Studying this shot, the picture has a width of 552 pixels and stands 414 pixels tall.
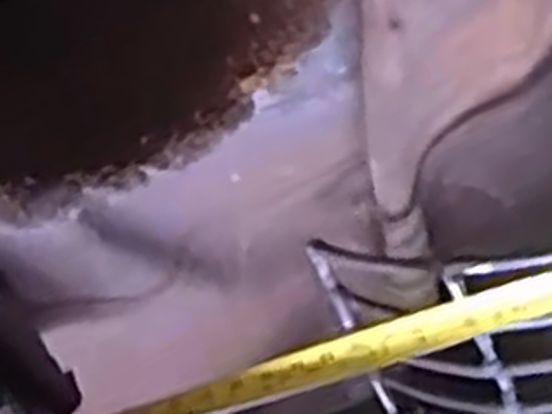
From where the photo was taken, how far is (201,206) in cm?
39.9

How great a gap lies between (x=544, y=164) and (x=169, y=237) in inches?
7.81

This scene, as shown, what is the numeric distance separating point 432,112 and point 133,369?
173 millimetres

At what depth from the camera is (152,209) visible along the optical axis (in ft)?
1.267

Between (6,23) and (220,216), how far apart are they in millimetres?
185

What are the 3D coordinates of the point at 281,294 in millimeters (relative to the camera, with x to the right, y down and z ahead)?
(2, 35, 490)

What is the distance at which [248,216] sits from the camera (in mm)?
424

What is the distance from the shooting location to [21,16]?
9.23 inches

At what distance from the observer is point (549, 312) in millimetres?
376

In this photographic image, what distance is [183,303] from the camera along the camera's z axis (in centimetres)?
45.2

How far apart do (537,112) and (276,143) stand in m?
0.132

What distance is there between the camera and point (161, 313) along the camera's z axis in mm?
451

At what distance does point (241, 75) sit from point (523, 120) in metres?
0.280

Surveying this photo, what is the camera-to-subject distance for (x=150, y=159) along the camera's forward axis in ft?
0.682

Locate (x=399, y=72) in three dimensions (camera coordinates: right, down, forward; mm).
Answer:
(35, -38, 336)

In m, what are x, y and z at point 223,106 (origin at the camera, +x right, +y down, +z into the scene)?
(-0.009, -0.017, 0.209)

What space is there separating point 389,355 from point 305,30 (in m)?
0.201

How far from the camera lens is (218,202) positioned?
40.3cm
